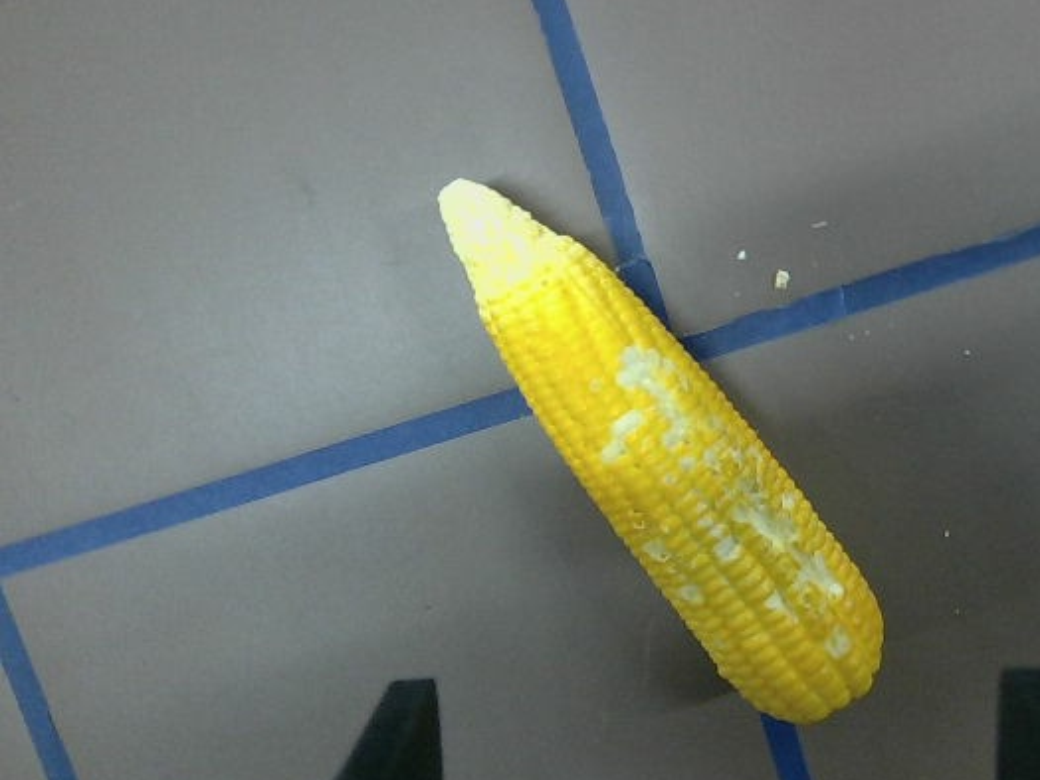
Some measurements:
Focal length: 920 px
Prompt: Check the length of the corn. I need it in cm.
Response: 18.3 cm.

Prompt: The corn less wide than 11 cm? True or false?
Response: True.

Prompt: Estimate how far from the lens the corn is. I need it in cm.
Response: 24.9 cm.

